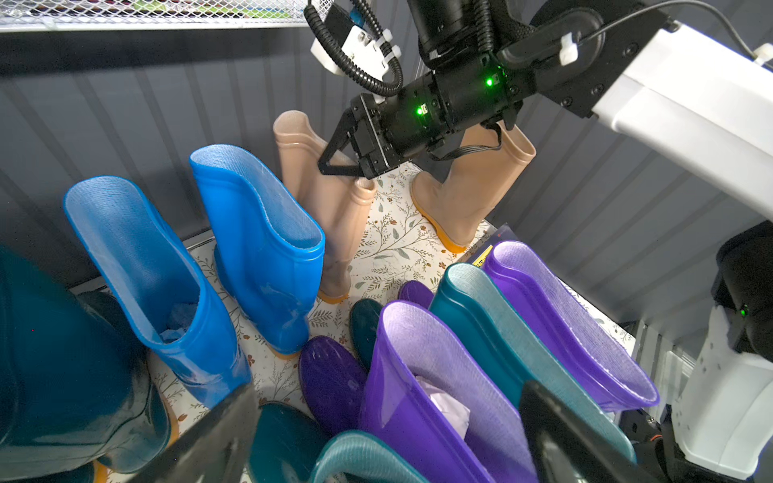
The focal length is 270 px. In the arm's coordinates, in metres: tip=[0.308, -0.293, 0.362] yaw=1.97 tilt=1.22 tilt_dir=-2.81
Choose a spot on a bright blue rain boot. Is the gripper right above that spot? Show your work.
Bright blue rain boot: at (207, 346)
Going straight down, the gripper lands at: (361, 435)
Error right in the picture: about -0.113 m
Error up in the picture: about 0.054 m
Picture right, in the arm's axes = (cos(yaw), sin(yaw)) = (cos(1.97), sin(1.97)) = (-0.389, 0.921)
Picture up, in the arm's axes = (-sin(yaw), cos(yaw)) = (-0.921, -0.389)
Move = error right * picture right + error up * picture up = -0.113 * (-0.389, 0.921) + 0.054 * (-0.921, -0.389) = (-0.006, -0.125) m
Goal = tip + move = (0.308, -0.293) + (-0.006, -0.125) = (0.302, -0.418) m
Length of the move = sqrt((-0.006)^2 + (-0.125)^2) = 0.125 m
Lined up (within 0.02 m)? 0.125 >= 0.02, so no
